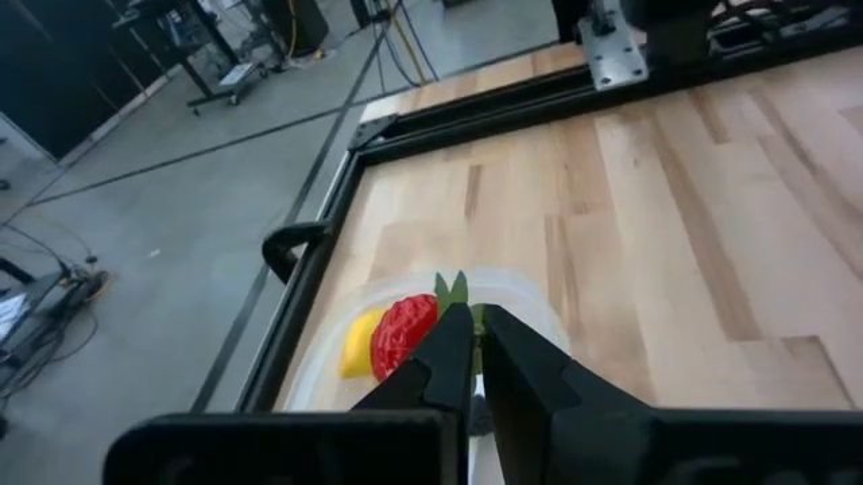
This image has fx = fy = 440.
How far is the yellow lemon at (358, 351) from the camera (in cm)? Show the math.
Real size ~ 4.6 cm
Edges: (353, 376), (368, 310)
Size in the image = sqrt((368 - 353)**2 + (376 - 310)**2) = 68 px
Distance from the camera = focal length * real size / size in the image = 440 * 4.6 / 68 = 29.8 cm
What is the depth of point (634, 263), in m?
0.309
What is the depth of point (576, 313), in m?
0.299
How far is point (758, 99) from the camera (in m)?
0.375
